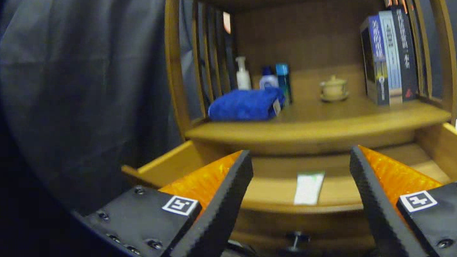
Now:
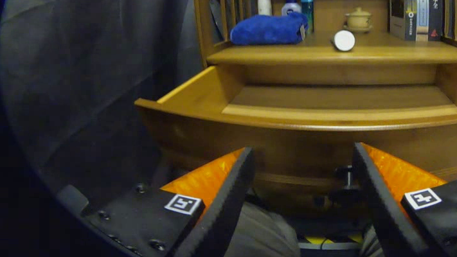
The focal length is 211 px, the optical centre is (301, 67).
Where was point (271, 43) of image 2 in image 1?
[245, 120]
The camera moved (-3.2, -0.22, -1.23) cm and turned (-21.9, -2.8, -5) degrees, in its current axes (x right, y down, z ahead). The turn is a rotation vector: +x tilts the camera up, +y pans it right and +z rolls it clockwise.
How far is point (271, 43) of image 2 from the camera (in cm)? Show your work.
Same point in image 1: (245, 120)
Lens distortion: too large to triangulate
Depth ≈ 48.0 cm
